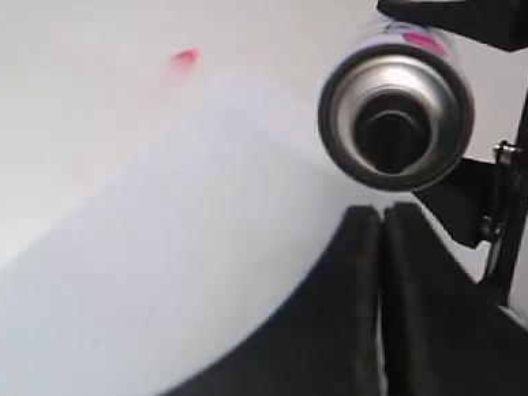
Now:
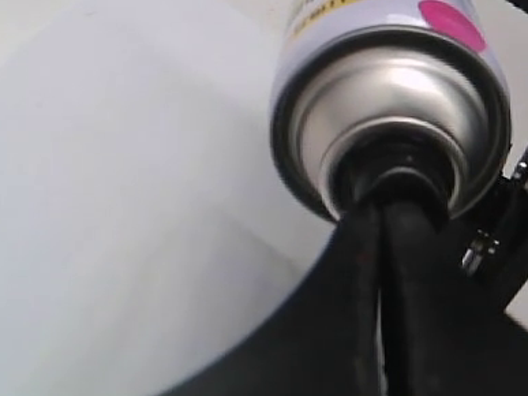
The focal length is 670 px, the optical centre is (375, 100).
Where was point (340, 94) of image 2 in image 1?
[347, 101]
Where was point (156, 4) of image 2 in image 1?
[244, 105]
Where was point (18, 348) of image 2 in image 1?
[165, 341]
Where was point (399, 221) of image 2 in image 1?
on the gripper
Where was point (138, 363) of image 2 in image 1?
hidden
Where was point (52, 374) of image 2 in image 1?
[189, 358]
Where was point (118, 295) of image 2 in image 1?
[231, 305]
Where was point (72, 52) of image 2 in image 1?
[188, 143]
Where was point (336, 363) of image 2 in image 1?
on the gripper
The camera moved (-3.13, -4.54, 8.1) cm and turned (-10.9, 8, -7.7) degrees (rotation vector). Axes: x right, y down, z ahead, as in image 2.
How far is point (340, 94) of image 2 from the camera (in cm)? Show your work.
Match in image 1: (347, 101)
Lens distortion: small
Corrected for the turn = (347, 101) rotated by (10.9, -8, 7.7) degrees = (260, -39)
Parallax in y = -39 - 94 = -133 px
Pixels from centre = -39 - 100 = -139 px
Depth = (focal length * move down - pixels from centre * move ahead) / parallax = (670 * (-4.54) - (-139) * 8.1) / (-133) = (-3041.8 - (-1125.9)) / (-133) = -1915.9 / (-133) = 14.4 cm
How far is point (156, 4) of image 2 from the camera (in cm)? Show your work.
Match in image 1: (244, 105)
Lens distortion: small
Corrected for the turn = (244, 105) rotated by (10.9, -8, 7.7) degrees = (149, -51)
Parallax in y = -51 - 4 = -55 px
Pixels from centre = -51 - 100 = -151 px
Depth = (focal length * move down - pixels from centre * move ahead) / parallax = (670 * (-4.54) - (-151) * 8.1) / (-55) = (-3041.8 - (-1223.1)) / (-55) = -1818.7 / (-55) = 33.1 cm
